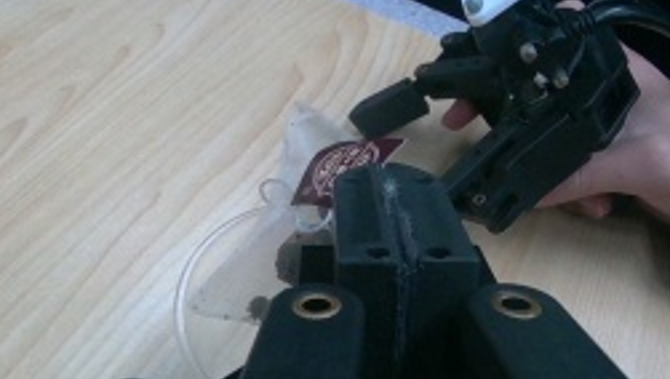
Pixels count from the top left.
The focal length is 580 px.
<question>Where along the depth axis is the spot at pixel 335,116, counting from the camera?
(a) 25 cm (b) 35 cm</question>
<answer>b</answer>
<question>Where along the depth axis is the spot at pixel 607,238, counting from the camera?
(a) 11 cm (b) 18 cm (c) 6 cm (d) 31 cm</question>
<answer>d</answer>
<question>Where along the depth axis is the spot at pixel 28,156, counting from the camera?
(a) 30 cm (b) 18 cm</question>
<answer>a</answer>
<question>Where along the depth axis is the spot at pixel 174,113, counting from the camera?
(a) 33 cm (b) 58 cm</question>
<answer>a</answer>
